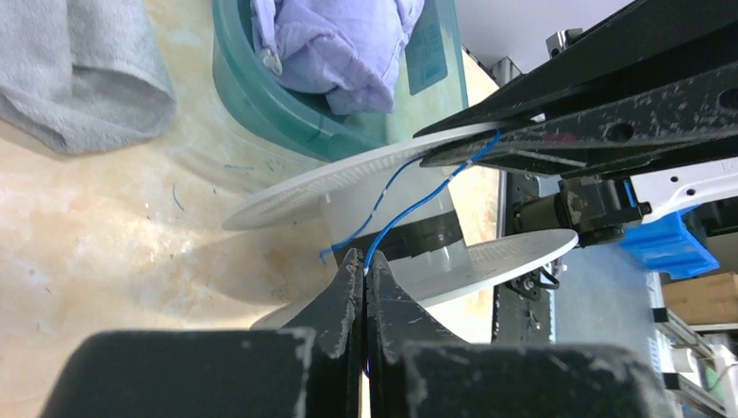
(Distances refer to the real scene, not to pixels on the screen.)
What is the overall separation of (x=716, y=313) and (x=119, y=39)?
12.885 ft

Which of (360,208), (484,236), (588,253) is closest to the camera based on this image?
(360,208)

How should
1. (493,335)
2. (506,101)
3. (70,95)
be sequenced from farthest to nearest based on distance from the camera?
1. (493,335)
2. (70,95)
3. (506,101)

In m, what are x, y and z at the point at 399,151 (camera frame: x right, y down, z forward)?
(0.013, -0.025, 0.177)

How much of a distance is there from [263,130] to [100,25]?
0.120 metres

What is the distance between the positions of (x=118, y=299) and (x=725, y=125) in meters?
0.295

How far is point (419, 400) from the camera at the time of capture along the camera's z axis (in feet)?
0.105

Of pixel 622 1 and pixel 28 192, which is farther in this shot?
pixel 622 1

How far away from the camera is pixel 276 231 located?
322 millimetres

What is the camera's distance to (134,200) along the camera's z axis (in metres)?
0.260

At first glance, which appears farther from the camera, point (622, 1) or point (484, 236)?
point (622, 1)

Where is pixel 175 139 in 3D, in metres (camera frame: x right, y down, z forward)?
(-0.138, -0.050, 0.288)

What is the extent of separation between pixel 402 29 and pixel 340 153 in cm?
17.4

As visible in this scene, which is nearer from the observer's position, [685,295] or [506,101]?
[506,101]

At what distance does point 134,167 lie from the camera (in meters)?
0.265

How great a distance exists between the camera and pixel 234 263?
11.50 inches

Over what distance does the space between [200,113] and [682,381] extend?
36.37 inches

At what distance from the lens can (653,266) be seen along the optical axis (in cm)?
84.5

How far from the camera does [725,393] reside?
874mm

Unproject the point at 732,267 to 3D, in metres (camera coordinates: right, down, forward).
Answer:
(3.220, 0.518, 3.592)

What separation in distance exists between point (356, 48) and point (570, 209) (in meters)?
0.319

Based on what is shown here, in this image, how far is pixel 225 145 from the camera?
12.29 inches

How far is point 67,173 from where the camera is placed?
0.240 m
